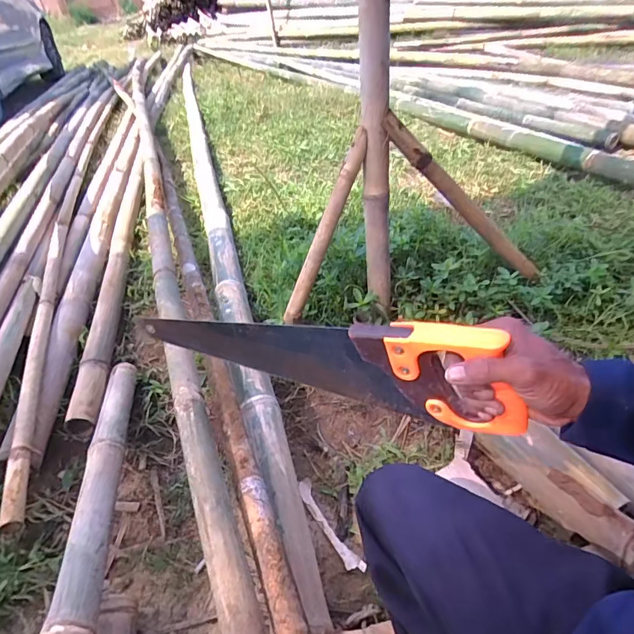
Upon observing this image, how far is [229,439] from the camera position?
0.717 metres

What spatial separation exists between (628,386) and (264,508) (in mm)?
478

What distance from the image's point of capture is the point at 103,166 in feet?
7.255

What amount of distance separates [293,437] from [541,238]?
2.681ft

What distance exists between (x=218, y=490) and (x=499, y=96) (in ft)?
6.609

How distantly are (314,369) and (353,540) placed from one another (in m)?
0.409

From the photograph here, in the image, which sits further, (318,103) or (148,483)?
(318,103)

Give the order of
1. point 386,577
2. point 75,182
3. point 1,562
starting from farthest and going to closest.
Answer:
point 75,182 > point 1,562 > point 386,577

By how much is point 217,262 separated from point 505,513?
95.3 centimetres

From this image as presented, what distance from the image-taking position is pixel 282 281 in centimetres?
116.4

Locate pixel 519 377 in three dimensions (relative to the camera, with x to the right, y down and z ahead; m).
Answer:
(0.159, 0.047, 0.343)

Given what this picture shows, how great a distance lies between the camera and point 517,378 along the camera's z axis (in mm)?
344

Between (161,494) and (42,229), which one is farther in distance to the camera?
(42,229)

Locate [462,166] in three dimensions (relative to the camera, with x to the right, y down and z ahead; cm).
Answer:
(53.4, -55.3, 160.0)

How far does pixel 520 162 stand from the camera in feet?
5.112

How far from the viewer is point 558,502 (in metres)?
0.666

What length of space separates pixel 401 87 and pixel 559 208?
1.390m

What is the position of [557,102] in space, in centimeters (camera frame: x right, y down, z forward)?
(96.4, -85.9, 174.9)

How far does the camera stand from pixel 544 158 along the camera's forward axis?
4.962ft

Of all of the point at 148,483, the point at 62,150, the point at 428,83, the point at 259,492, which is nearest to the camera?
the point at 259,492

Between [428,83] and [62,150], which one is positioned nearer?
[62,150]

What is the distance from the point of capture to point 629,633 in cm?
34.2

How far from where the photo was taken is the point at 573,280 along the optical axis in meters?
1.033
